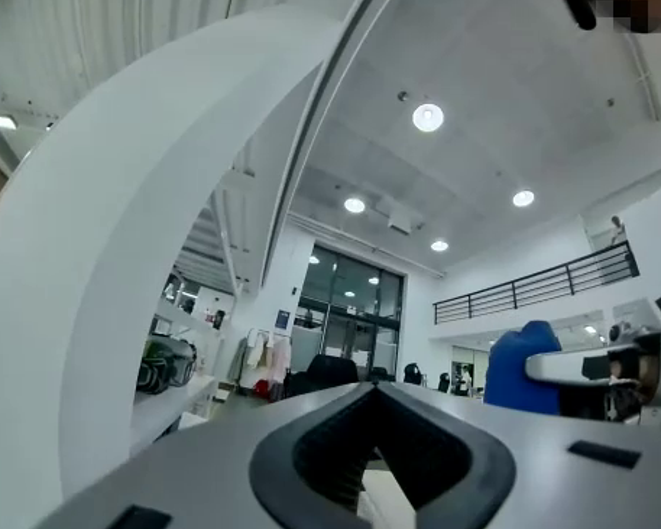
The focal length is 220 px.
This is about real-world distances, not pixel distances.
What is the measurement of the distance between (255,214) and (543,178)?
245.23 inches

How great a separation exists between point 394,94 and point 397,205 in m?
2.843

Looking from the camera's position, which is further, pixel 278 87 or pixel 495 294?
pixel 495 294

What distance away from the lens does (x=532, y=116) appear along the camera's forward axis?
2.758 m

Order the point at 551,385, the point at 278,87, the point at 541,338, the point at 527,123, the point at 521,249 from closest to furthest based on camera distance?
the point at 551,385, the point at 541,338, the point at 278,87, the point at 527,123, the point at 521,249

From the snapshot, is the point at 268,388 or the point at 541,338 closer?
the point at 541,338

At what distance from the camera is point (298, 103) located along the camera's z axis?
3.793 ft

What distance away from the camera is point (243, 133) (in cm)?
48.1

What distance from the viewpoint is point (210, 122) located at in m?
0.305

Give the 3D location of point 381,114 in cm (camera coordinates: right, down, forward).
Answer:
(95.1, -318.9, 404.6)

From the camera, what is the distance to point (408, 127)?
409.4 centimetres

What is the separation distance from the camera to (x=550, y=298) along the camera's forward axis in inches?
132.37

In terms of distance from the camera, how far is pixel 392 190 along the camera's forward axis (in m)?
5.604

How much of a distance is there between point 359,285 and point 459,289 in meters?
3.242

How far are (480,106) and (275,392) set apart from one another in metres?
7.382

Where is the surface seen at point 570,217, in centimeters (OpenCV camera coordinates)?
(583.8, -131.7, 339.3)

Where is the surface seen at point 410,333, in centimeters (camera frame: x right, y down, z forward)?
(240.7, 212.9, 617.8)

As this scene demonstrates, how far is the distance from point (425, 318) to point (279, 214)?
5.813 meters

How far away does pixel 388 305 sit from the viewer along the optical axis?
6621 mm

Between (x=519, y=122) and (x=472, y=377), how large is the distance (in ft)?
24.857

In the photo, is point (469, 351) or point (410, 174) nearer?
point (410, 174)

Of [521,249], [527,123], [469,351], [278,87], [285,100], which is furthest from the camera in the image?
[469,351]

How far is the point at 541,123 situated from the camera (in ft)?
9.058
